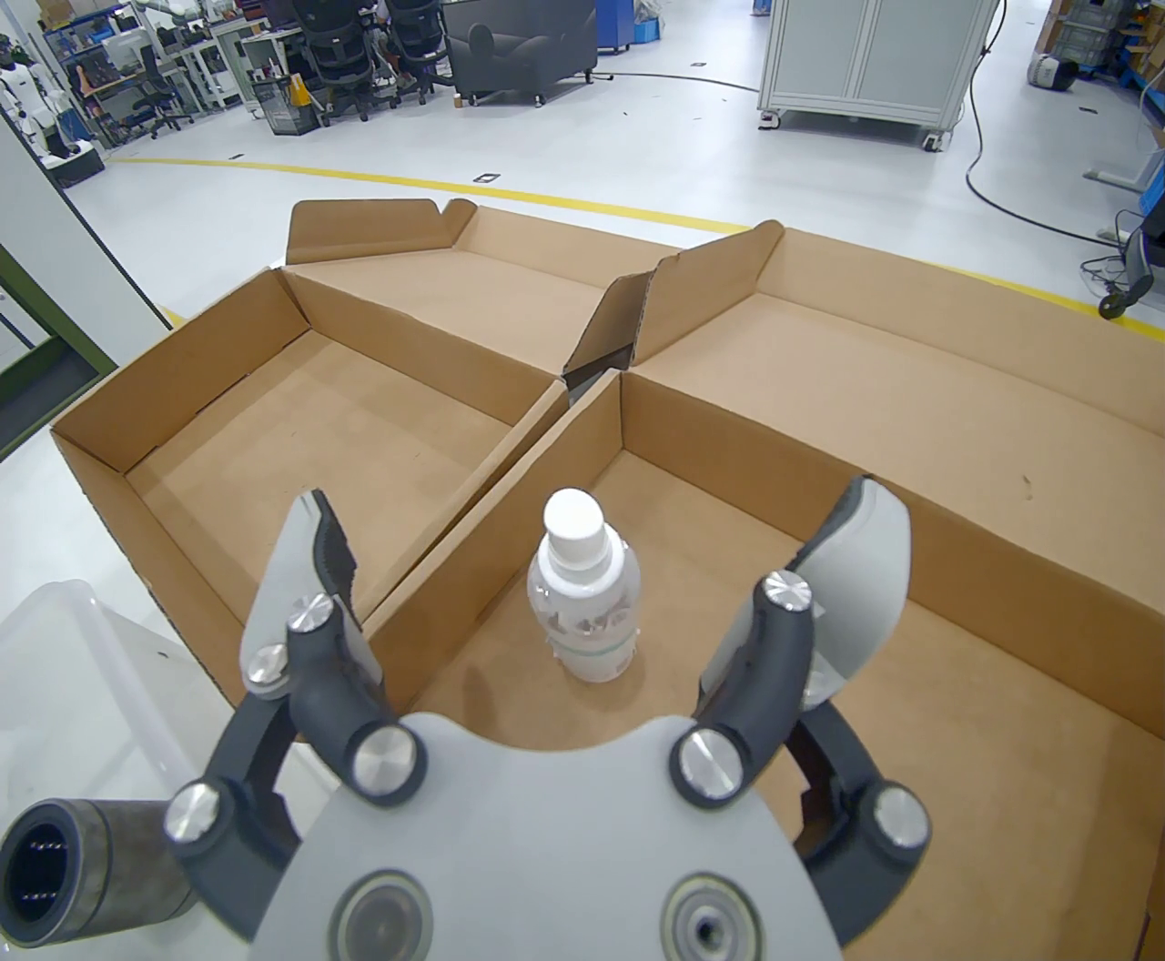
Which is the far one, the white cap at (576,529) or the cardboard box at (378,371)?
The cardboard box.
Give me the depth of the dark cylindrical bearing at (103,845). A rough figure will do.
14 centimetres.
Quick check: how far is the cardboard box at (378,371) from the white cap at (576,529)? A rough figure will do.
32 centimetres.
